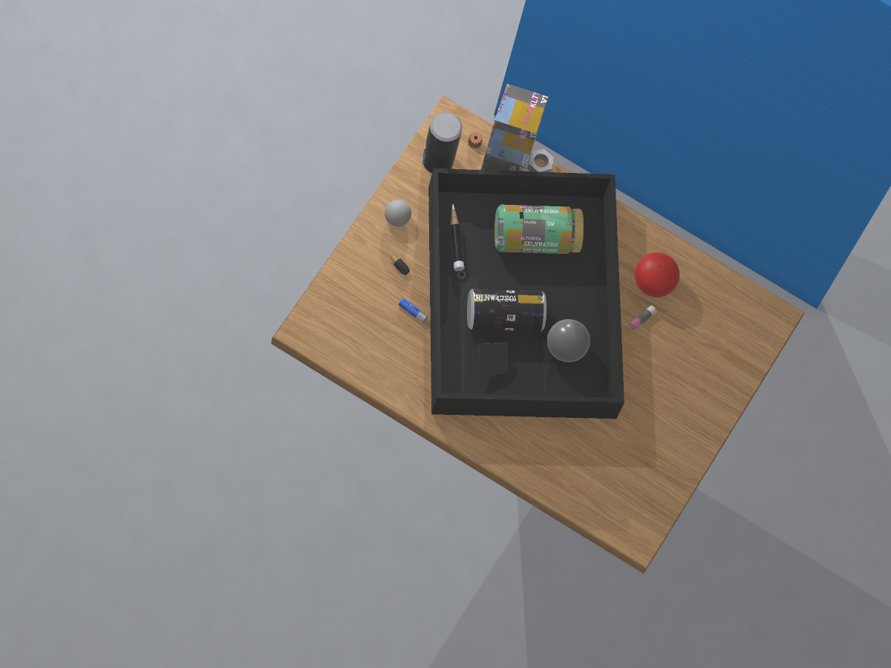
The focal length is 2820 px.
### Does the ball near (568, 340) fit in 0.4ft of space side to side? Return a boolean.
True

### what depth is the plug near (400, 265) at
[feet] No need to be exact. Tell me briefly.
Maybe 15ft.

